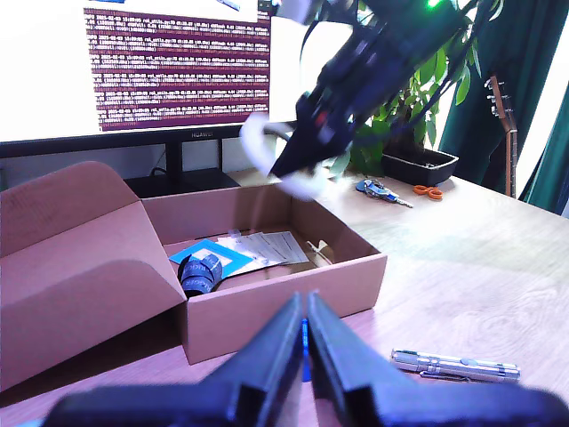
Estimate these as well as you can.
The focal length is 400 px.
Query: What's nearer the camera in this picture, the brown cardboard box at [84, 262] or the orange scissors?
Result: The brown cardboard box
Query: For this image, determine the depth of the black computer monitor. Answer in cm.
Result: 44.0 cm
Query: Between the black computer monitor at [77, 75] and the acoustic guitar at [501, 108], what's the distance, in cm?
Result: 100.0 cm
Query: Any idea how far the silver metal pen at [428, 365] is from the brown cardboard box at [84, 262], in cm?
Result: 32.8 cm
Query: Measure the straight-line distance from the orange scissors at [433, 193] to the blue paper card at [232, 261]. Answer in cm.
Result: 43.4 cm
